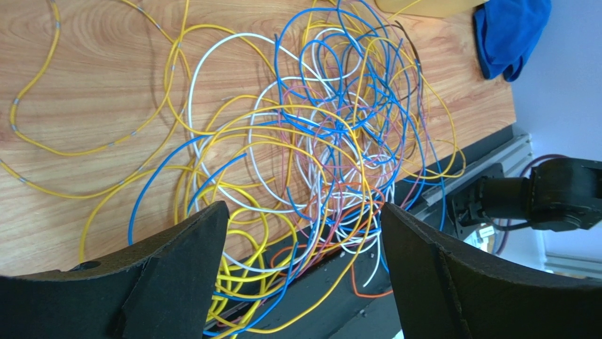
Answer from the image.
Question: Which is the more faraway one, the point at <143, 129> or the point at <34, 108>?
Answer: The point at <143, 129>.

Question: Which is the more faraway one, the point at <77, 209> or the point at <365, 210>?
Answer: The point at <365, 210>.

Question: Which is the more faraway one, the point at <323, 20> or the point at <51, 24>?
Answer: The point at <323, 20>.

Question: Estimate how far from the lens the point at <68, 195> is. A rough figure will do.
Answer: 16 cm.

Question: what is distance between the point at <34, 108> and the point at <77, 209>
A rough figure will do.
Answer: 6 cm.

